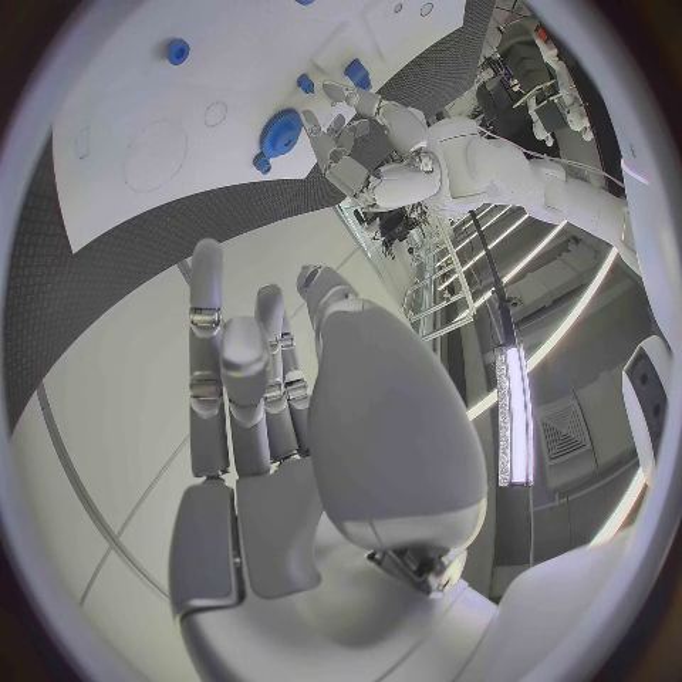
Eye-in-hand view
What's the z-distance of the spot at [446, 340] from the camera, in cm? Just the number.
241.5
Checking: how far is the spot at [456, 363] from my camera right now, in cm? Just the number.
213.1
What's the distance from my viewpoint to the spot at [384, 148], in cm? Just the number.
45.9
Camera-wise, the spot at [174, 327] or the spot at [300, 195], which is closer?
spot at [300, 195]
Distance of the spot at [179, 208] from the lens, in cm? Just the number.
17.1
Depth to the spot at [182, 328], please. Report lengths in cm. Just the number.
78.9
